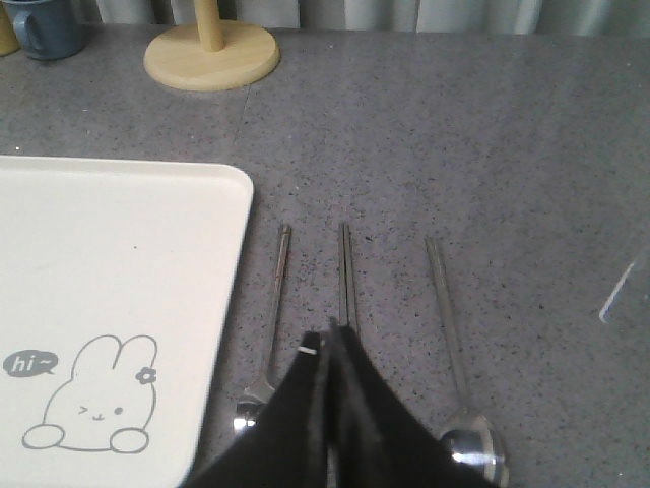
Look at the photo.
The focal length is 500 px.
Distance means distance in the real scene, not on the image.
d(point (366, 75), point (31, 177)):
34.0 cm
point (31, 177) camera distance:
42.1 cm
farther from camera (point (366, 75) vs point (75, 188)):
point (366, 75)
